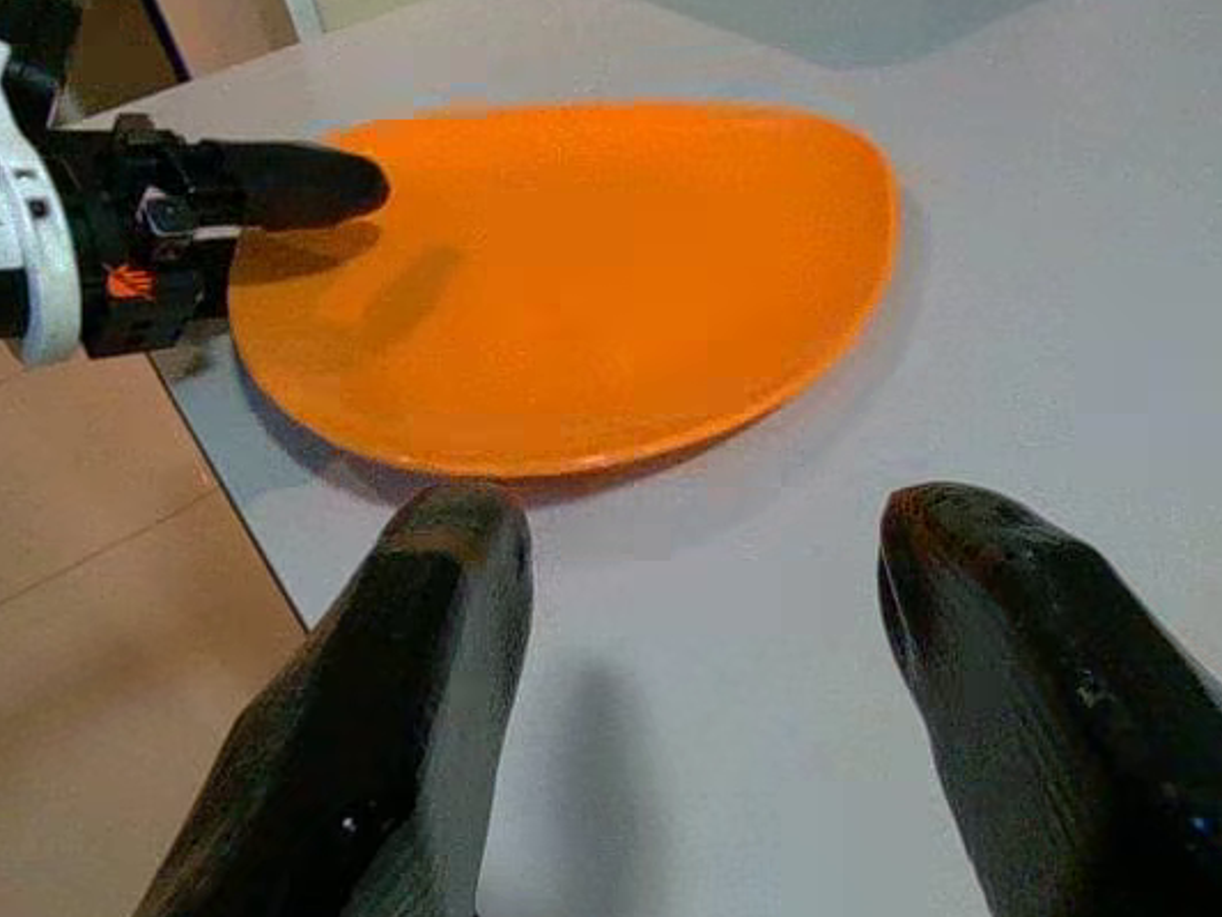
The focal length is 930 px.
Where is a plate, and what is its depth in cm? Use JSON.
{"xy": [586, 267], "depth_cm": 32.4}
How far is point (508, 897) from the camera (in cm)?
17.5
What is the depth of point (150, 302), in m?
0.26
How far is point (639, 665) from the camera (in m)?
0.21
